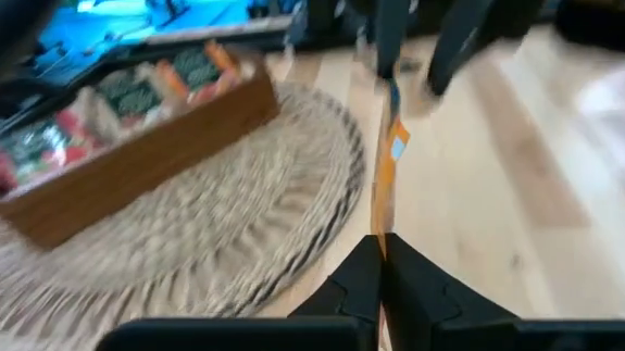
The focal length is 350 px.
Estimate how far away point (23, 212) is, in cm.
24.7
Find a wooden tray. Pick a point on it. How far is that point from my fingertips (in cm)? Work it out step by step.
Where the fingertips would meet: at (382, 252), depth ≈ 11.0 cm
Wooden tray: at (51, 208), depth ≈ 25.8 cm
Ahead = object depth - fingertip depth = 25.8 - 11.0 = 14.8 cm
Right of the fingertips ≈ -23.1 cm
Down from the fingertips ≈ -0.6 cm
Straight-line distance = √(ahead² + right² + down²) = √(14.8² + (-23.1)² + (-0.6)²) = 27.4 cm
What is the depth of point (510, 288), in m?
0.204
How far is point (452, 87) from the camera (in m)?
0.393
